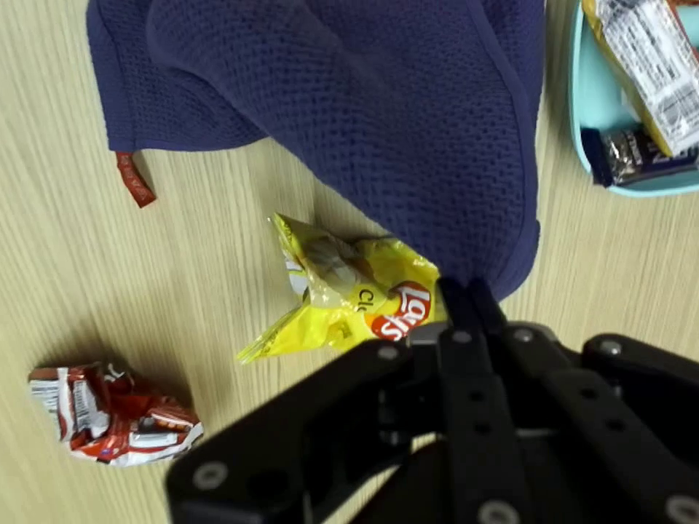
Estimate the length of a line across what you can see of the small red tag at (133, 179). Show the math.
True size ≈ 3.9 cm
Endpoints: (118, 152), (147, 204)
Size in the image = √((147 - 118)² + (204 - 152)²) = 60 px
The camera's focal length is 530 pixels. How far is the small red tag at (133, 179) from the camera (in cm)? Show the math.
Distance from the camera = focal length · true size / size in the image = 530 · 3.9 / 60 = 34.5 cm
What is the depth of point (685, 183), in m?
0.371
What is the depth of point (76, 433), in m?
0.392
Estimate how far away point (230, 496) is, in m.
0.083
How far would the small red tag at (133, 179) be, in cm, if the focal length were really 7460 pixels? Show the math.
Distance from the camera = focal length · true size / size in the image = 7460 · 3.9 / 60 = 484.9 cm
